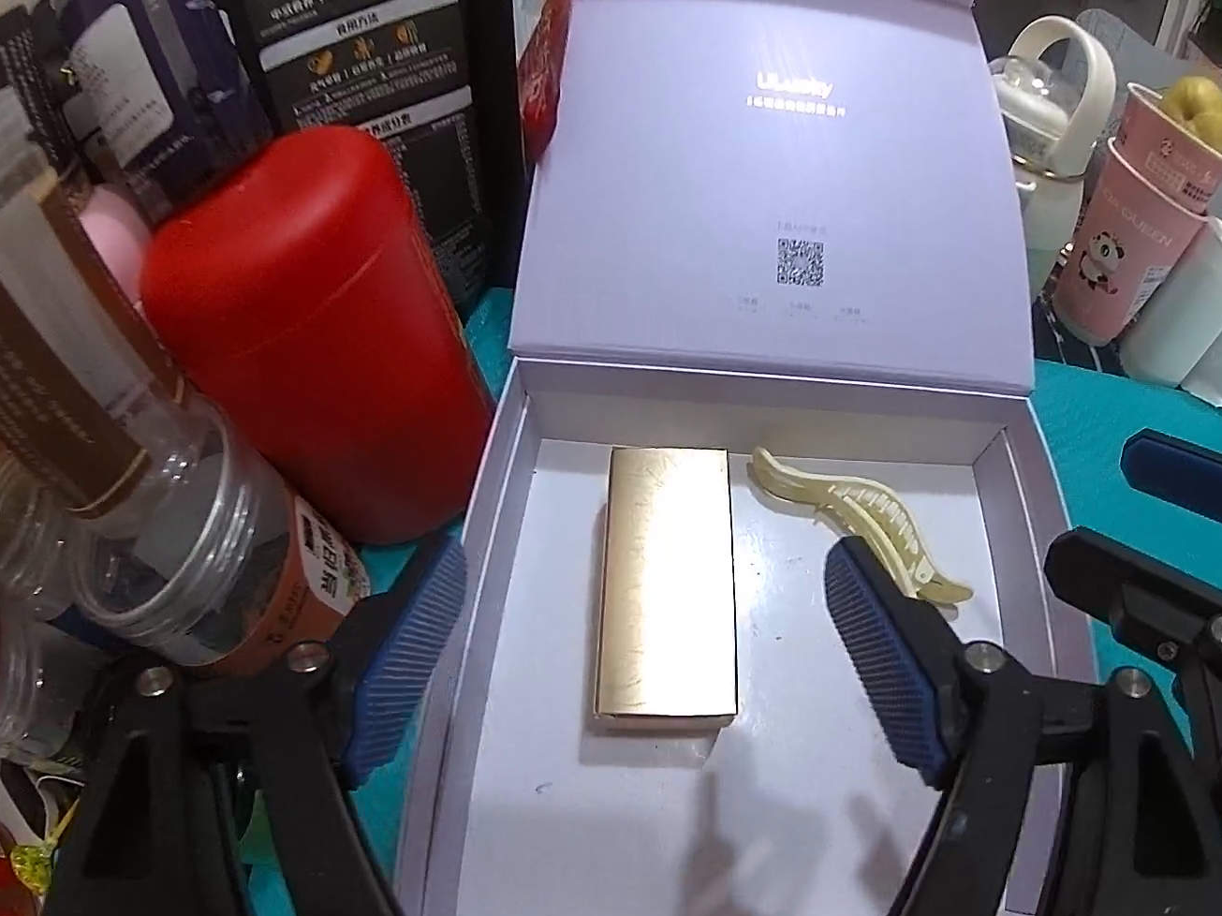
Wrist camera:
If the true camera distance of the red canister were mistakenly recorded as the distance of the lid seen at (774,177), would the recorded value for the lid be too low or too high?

too low

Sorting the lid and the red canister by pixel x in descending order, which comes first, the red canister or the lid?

the lid

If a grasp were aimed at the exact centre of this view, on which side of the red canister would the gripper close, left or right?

right

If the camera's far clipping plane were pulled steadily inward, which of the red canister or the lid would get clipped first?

the lid

